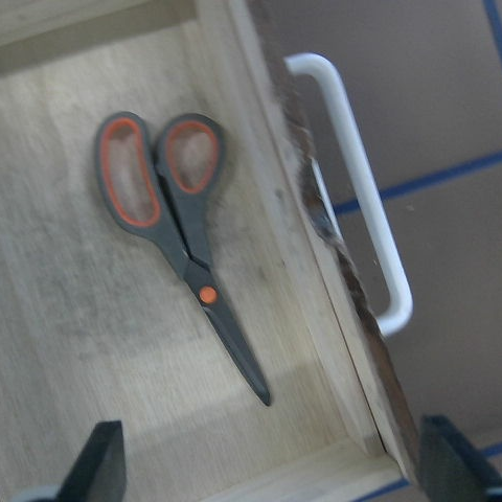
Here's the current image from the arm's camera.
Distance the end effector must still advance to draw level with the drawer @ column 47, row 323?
Around 12.7 cm
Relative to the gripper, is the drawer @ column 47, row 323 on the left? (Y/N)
Y
